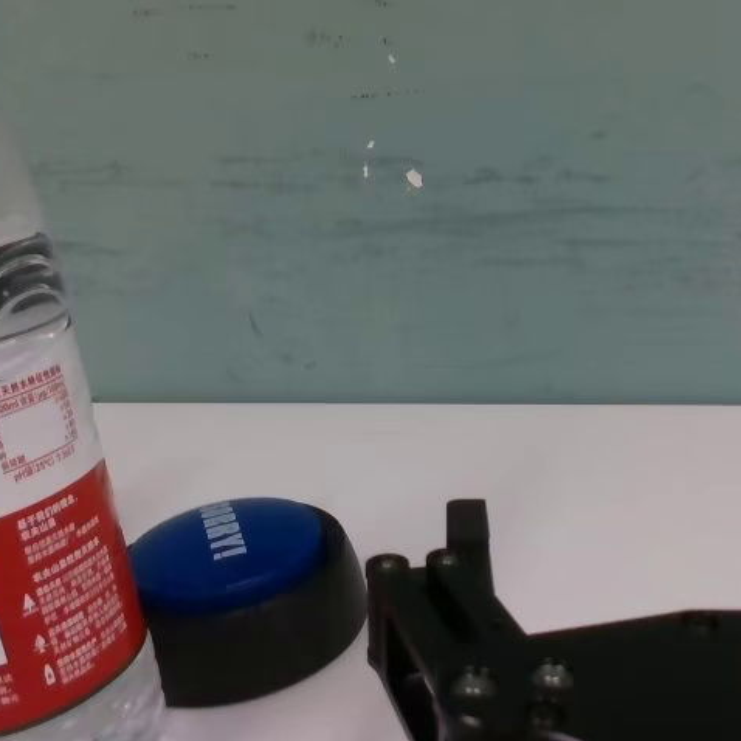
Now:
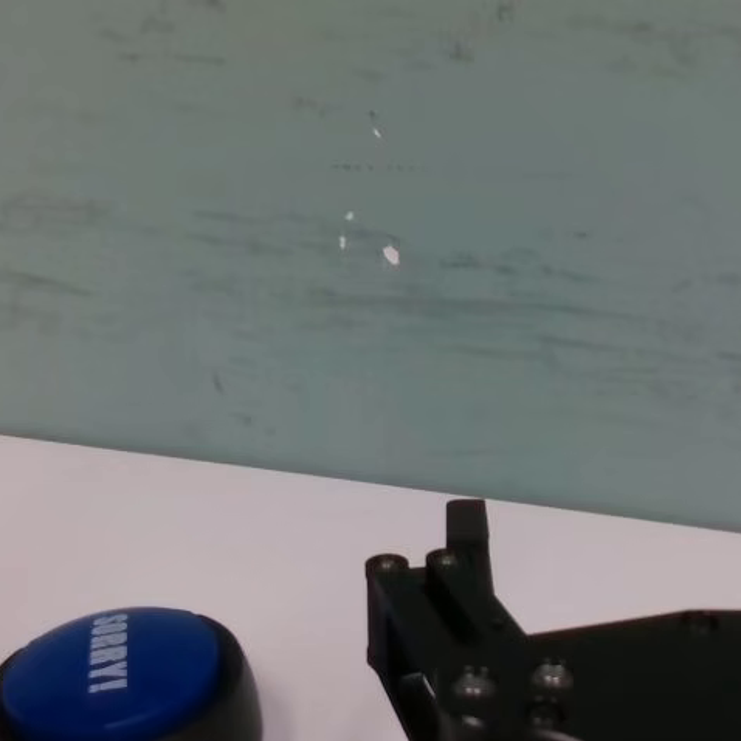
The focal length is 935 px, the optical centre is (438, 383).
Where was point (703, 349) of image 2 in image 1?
[721, 233]
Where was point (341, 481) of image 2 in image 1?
[383, 405]
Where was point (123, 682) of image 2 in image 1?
[243, 549]
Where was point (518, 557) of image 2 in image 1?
[566, 446]
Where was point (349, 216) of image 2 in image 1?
[370, 144]
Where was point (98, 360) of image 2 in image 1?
[134, 317]
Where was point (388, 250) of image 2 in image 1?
[411, 174]
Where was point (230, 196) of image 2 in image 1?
[251, 138]
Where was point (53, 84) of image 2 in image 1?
[68, 48]
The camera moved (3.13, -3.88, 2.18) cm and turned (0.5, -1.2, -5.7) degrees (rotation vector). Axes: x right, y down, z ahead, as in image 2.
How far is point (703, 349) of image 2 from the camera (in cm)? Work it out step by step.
Match in image 1: (721, 233)
Lens distortion: small
Without the rotation = (721, 233) rotated by (-0.5, 1.2, 5.7) degrees = (755, 270)
Shift in y = 270 - 349 = -79 px
Pixels from centre = 270 - 383 = -113 px
Depth = (focal length * move down - pixels from centre * move ahead) / shift = (935 * (-3.88) - (-113) * 2.18) / (-79) = (-3627.8 - (-246.34)) / (-79) = -3381.46 / (-79) = 42.8 cm
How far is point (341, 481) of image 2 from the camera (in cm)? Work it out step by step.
Match in image 1: (383, 405)
Lens distortion: small
Without the rotation = (383, 405) rotated by (-0.5, 1.2, 5.7) degrees = (400, 409)
Shift in y = 409 - 481 = -72 px
Pixels from centre = 409 - 383 = 26 px
Depth = (focal length * move down - pixels from centre * move ahead) / shift = (935 * (-3.88) - 26 * 2.18) / (-72) = (-3627.8 - 56.68) / (-72) = -3684.48 / (-72) = 51.2 cm
